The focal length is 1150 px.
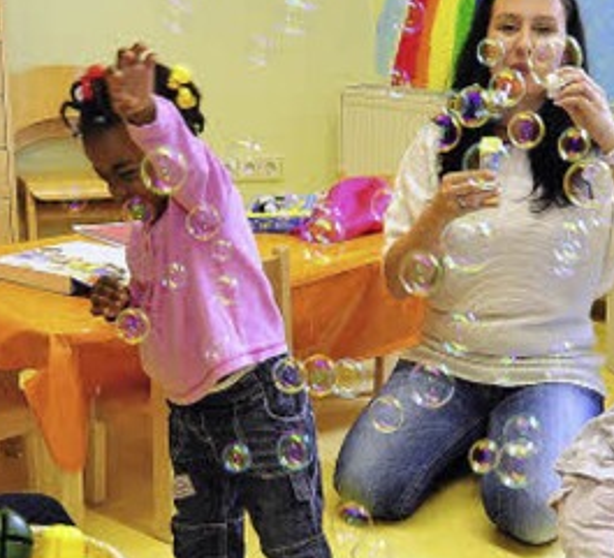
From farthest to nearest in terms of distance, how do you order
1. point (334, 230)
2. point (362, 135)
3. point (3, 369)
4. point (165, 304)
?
point (362, 135)
point (334, 230)
point (3, 369)
point (165, 304)

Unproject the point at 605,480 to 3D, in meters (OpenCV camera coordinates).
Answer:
(0.41, 0.28, 1.56)

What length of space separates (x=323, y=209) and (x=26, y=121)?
1838 mm

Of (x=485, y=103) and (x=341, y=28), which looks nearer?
(x=485, y=103)

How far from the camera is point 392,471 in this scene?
2730mm

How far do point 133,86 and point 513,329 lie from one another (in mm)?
1367

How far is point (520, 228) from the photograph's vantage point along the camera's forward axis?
2.67m

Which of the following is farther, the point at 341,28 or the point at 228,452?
the point at 341,28

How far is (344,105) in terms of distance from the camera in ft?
16.2

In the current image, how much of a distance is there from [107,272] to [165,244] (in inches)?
24.8

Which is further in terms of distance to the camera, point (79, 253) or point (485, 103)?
point (79, 253)

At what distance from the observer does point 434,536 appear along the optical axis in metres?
2.73

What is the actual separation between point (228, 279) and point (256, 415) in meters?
0.25

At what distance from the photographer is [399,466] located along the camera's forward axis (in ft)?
8.96

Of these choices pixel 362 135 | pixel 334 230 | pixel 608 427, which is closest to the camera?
pixel 608 427

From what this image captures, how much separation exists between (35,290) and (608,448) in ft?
4.56

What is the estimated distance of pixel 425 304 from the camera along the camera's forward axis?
3.14m

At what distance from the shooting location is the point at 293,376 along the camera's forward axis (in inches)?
79.4

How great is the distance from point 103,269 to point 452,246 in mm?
800

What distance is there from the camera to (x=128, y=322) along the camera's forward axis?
194cm

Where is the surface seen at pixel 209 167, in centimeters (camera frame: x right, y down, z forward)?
(-15, -17, 187)

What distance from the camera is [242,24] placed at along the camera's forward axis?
15.4 feet

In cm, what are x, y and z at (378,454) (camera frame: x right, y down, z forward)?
(17, 43, 276)
